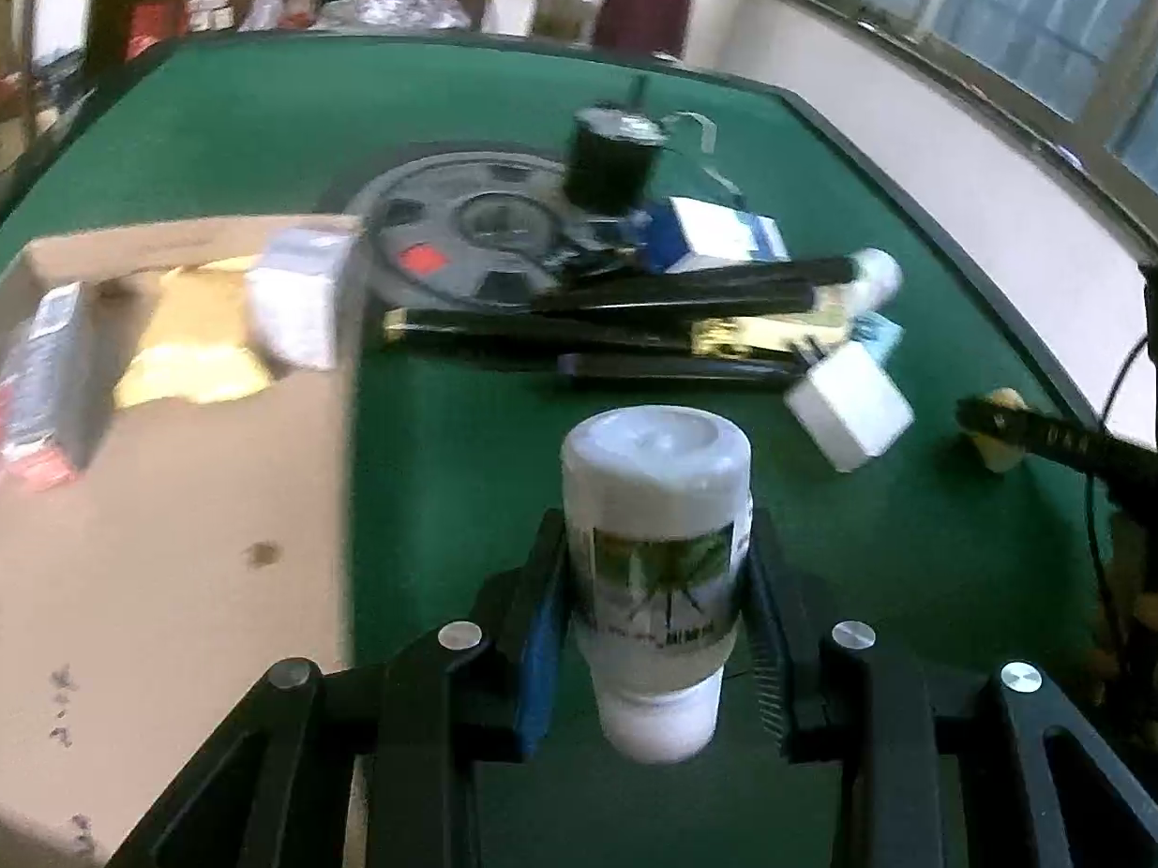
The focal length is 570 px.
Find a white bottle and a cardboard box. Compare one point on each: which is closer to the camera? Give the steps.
White bottle: pixel (655, 482), depth ≈ 8.7 cm
Cardboard box: pixel (203, 591), depth ≈ 13.2 cm
Comparison: 8.7 < 13.2
Answer: white bottle
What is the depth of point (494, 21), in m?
1.71
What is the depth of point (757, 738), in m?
0.16
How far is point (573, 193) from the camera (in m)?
0.34
